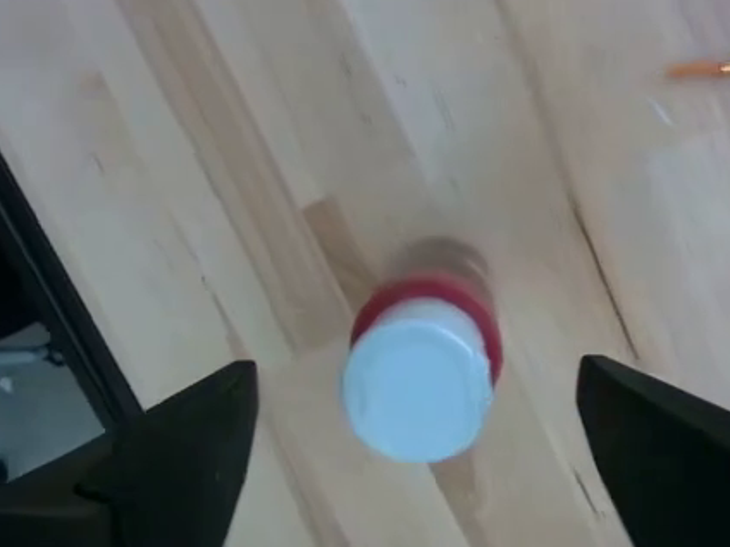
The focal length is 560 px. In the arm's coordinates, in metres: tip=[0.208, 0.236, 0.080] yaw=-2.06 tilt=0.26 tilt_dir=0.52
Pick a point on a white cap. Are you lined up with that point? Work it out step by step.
White cap: pixel (420, 370)
Spot straight below the gripper: (431, 386)
Error right in the picture ~ -0.001 m
Error up in the picture ~ 0.008 m
Picture right, in the arm's axes = (cos(yaw), sin(yaw)) = (cos(-2.06), sin(-2.06)) = (-0.470, -0.883)
Picture up, in the arm's axes = (-sin(yaw), cos(yaw)) = (0.883, -0.470)
Move = error right * picture right + error up * picture up = -0.001 * (-0.470, -0.883) + 0.008 * (0.883, -0.470) = (0.008, -0.003) m
Goal = tip + move = (0.208, 0.236) + (0.008, -0.003) = (0.216, 0.233) m
Length of the move = sqrt(0.008**2 + (-0.003)**2) = 0.009 m
Lined up (within 0.02 m)? 0.009 < 0.02, so yes
